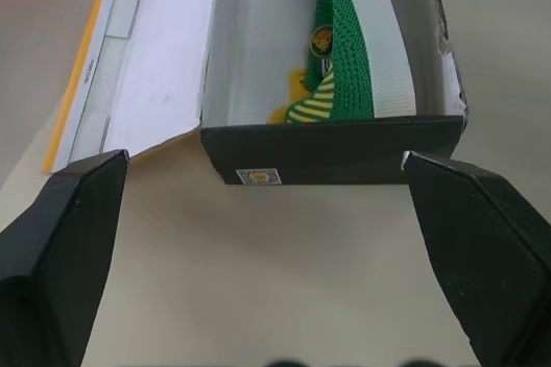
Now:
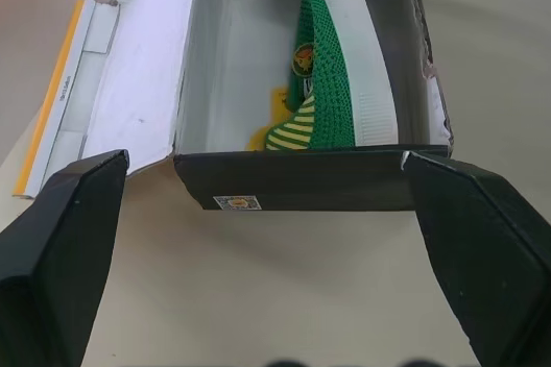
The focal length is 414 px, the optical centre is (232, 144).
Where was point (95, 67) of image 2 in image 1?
[117, 51]
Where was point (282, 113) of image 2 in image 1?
[300, 92]
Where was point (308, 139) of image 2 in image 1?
[328, 114]
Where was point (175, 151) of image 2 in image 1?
[202, 124]
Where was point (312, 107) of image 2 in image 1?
[331, 84]
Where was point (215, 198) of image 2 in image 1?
[238, 172]
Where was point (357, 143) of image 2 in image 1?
[376, 115]
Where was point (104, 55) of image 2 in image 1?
[126, 40]
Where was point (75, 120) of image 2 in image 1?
[100, 101]
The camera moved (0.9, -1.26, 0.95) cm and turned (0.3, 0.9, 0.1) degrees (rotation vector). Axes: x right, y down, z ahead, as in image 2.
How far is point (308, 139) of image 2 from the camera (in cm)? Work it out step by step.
Match in image 1: (328, 114)
Lens distortion: small
With the camera's turn undone = (328, 114) rotated by (-0.3, -0.9, -0.1) degrees = (321, 116)
Shift in y = 116 - 139 = -23 px
Pixels from centre = 116 - 144 = -28 px
Depth = (focal length * move down - pixels from centre * move ahead) / shift = (414 * (-1.26) - (-28) * 0.95) / (-23) = (-521.64 - (-26.6)) / (-23) = -495.04 / (-23) = 21.5 cm
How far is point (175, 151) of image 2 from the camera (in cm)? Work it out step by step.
Match in image 1: (202, 124)
Lens distortion: small
With the camera's turn undone = (202, 124) rotated by (-0.3, -0.9, -0.1) degrees = (195, 126)
Shift in y = 126 - 151 = -25 px
Pixels from centre = 126 - 144 = -18 px
Depth = (focal length * move down - pixels from centre * move ahead) / shift = (414 * (-1.26) - (-18) * 0.95) / (-25) = (-521.64 - (-17.1)) / (-25) = -504.54 / (-25) = 20.2 cm
